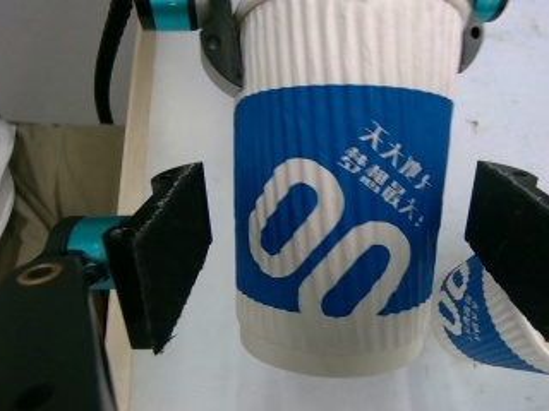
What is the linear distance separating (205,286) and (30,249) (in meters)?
0.15

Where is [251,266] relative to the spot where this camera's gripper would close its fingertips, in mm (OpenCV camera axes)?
(-26, 12, 0)

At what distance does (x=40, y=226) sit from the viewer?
0.30 metres

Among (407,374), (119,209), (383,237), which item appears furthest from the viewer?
(119,209)

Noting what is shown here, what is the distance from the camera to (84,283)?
0.07 m

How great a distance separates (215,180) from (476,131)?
0.22 meters

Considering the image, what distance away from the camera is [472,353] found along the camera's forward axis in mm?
193

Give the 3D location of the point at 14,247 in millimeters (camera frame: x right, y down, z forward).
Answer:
(-187, 31, 287)

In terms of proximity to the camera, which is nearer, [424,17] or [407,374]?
[424,17]

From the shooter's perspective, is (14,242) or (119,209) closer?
(119,209)

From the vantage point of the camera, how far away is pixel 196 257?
98 millimetres

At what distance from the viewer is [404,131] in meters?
0.09

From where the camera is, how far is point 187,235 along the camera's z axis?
0.09 metres

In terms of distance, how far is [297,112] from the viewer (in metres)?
0.10

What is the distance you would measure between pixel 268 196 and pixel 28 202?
0.910 ft

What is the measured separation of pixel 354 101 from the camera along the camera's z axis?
9.1cm

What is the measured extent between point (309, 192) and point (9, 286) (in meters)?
0.06

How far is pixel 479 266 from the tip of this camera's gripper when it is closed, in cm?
10.9

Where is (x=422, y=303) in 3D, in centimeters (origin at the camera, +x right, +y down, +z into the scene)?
(4.5, 3.0, 10.9)

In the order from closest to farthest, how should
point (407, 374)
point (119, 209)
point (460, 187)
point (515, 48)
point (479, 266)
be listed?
point (479, 266) → point (407, 374) → point (119, 209) → point (460, 187) → point (515, 48)

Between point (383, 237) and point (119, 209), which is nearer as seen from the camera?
point (383, 237)

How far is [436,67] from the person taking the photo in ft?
0.30

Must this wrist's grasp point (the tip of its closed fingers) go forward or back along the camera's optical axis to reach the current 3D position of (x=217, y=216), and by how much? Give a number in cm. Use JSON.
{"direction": "forward", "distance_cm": 13.0}

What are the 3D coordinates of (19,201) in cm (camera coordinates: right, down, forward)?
(-19.1, -0.3, 29.8)

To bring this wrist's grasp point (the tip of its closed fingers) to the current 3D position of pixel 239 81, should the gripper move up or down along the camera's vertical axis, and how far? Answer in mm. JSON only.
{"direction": "up", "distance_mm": 40}

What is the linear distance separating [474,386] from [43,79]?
114.6 cm
